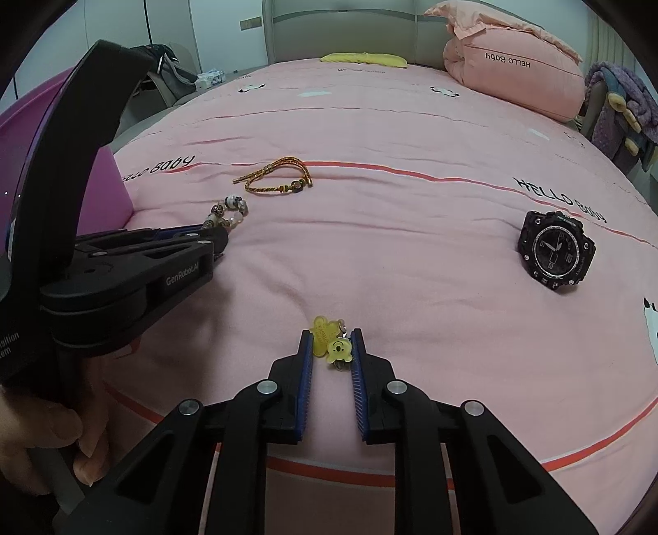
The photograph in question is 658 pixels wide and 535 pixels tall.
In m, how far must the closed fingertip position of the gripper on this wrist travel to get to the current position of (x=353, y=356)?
0.028

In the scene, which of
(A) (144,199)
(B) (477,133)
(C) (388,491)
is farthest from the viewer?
(B) (477,133)

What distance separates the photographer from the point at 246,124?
340 millimetres

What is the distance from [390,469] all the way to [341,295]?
3.61 inches

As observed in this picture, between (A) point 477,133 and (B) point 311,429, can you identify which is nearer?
(B) point 311,429

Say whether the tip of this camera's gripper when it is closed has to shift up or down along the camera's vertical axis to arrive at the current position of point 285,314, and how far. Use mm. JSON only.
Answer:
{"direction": "up", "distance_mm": 19}

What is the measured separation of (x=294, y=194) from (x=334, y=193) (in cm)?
3.3

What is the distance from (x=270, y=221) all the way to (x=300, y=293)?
0.229ft

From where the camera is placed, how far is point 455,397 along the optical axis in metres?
0.098

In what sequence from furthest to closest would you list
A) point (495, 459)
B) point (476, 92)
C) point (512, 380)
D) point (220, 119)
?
point (476, 92) > point (220, 119) > point (512, 380) > point (495, 459)

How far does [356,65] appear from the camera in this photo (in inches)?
35.00

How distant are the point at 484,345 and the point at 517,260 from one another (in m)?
0.082

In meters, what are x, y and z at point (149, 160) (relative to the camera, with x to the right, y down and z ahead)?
(-0.304, -0.203, 0.308)

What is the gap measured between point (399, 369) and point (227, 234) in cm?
13.7

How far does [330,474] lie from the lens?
8.2 centimetres

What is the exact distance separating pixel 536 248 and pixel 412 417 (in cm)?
15.7

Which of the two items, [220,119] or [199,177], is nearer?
[199,177]

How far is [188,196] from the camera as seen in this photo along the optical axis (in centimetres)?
21.3

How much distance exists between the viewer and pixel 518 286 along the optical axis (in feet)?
0.440

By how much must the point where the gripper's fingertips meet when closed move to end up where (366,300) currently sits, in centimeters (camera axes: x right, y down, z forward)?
(1.8, -2.6, 0.5)

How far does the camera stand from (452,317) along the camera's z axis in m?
0.124

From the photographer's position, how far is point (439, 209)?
0.182 meters

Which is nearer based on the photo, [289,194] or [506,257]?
[506,257]

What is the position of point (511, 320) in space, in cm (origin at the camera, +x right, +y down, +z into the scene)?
(10.6, 2.3, 11.9)

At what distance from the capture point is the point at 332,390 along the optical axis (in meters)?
0.106

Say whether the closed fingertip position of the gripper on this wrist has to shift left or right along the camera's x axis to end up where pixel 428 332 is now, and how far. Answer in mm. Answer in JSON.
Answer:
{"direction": "right", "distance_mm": 49}

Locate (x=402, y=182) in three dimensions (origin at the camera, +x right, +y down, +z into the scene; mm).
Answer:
(64, -88, 206)
